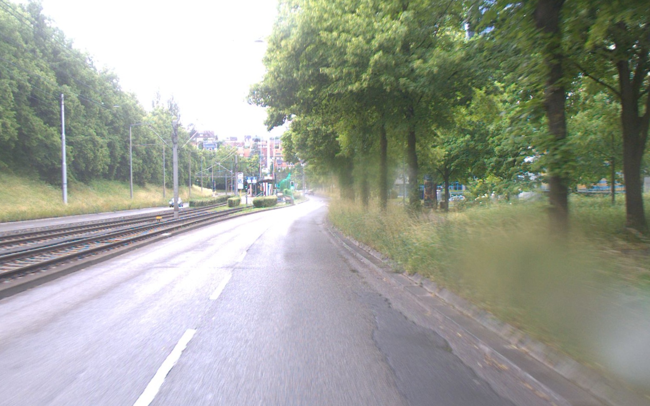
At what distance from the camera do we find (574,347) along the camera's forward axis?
616 cm

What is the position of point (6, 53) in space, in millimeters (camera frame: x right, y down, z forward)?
(-26240, -11768, 56073)

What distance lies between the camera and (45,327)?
8.23 metres

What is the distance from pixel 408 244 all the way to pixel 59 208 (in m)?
52.9

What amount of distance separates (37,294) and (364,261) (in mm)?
8626

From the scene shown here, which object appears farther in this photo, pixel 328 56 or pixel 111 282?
pixel 328 56

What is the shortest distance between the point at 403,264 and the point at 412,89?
4.43 m

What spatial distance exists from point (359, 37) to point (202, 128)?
35.6 m

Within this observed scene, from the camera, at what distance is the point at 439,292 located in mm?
10744

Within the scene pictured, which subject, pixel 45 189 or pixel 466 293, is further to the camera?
pixel 45 189

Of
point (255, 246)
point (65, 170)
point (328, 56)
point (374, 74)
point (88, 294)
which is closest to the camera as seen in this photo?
point (88, 294)

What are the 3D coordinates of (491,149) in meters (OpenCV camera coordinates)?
(12.86, -3.96, 53.75)

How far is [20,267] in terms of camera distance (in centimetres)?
1628

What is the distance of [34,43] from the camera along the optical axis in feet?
225

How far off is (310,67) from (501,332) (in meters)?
12.0

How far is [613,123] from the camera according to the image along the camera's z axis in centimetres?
2415

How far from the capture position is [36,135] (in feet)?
204

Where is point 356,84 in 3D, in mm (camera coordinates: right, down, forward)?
(769, -2738, 16797)

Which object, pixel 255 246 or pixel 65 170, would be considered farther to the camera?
pixel 65 170

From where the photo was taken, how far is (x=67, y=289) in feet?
38.3

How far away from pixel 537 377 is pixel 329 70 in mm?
13938

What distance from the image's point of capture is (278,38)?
730 inches

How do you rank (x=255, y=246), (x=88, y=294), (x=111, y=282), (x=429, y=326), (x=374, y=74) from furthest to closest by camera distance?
(x=255, y=246), (x=374, y=74), (x=111, y=282), (x=88, y=294), (x=429, y=326)
